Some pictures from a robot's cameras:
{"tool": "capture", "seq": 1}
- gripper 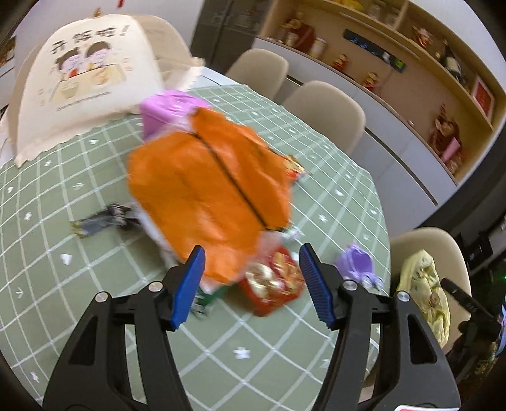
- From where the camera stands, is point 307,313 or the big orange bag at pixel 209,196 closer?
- The big orange bag at pixel 209,196 is closest.
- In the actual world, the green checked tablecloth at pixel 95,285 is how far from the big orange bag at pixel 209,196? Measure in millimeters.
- roughly 156 millimetres
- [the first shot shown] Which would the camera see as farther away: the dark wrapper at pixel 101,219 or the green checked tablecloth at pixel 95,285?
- The dark wrapper is farther.
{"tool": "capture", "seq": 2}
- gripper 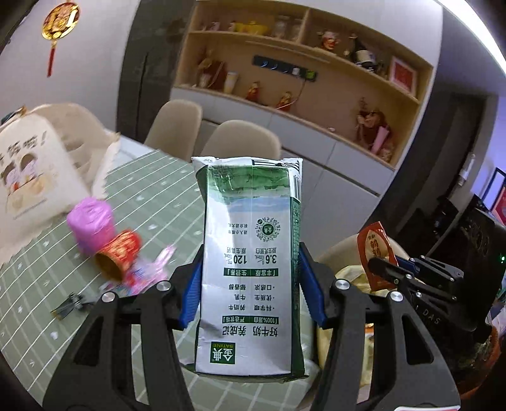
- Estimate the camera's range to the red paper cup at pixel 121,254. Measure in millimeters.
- 254 millimetres, roughly.
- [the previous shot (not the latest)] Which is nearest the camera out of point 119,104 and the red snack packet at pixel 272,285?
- It looks like the red snack packet at pixel 272,285 is nearer.
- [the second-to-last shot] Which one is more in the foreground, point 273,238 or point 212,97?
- Point 273,238, I think.
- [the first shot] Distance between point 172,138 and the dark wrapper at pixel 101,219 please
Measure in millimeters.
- Roughly 126 millimetres.
